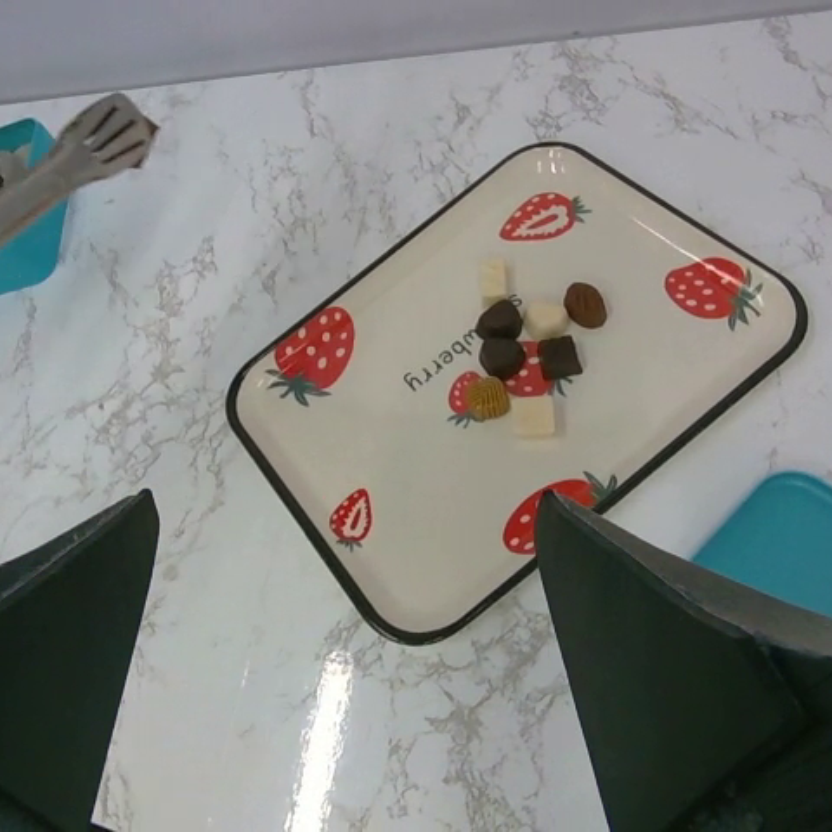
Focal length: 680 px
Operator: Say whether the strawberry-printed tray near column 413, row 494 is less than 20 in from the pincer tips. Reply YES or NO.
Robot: YES.
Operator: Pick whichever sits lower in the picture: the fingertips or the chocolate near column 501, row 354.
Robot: The fingertips.
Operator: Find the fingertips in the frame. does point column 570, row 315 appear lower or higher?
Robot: Higher.
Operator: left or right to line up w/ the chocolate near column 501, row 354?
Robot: right
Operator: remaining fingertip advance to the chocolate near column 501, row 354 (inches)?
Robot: 10.4
